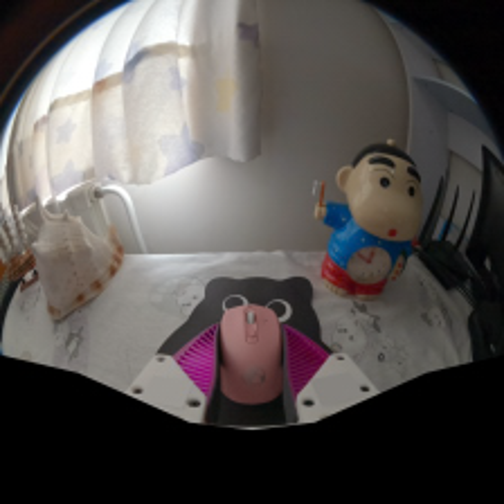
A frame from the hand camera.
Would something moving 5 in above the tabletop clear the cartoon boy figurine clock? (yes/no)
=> No
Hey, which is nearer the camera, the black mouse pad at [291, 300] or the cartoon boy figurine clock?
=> The cartoon boy figurine clock
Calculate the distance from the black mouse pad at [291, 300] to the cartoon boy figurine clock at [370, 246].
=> 5.1 in
